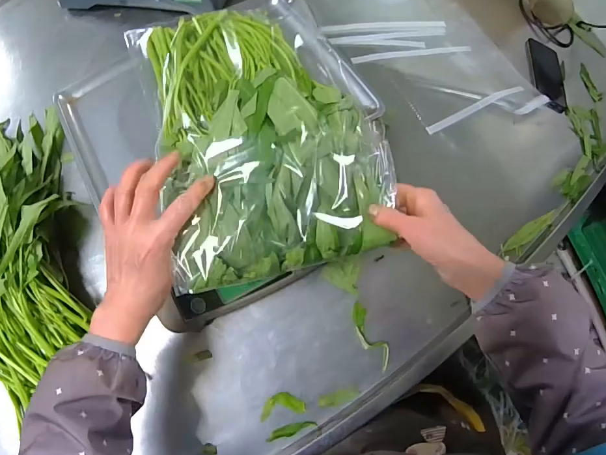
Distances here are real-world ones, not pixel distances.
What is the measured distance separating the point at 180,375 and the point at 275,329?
0.436ft

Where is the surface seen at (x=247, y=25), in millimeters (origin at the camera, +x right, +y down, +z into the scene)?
(-58, -248, 442)

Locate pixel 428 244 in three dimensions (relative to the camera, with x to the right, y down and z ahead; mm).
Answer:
(109, 13, 334)

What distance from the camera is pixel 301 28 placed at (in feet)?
1.56

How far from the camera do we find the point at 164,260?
0.31 meters

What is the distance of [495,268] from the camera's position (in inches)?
12.25

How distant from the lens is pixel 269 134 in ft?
1.17

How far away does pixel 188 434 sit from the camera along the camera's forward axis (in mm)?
434

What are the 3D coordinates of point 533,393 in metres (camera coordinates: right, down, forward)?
(0.215, 0.139, 0.294)

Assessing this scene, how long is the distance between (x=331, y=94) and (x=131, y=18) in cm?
44.6

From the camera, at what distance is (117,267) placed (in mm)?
316

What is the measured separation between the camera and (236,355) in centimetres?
46.8

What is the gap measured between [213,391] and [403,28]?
2.150ft

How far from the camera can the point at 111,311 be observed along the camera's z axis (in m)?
0.31

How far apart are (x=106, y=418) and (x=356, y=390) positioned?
12.05 inches

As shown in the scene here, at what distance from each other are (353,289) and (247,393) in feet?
0.61

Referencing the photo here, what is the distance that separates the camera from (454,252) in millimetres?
319

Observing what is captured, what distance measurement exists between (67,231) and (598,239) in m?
1.06
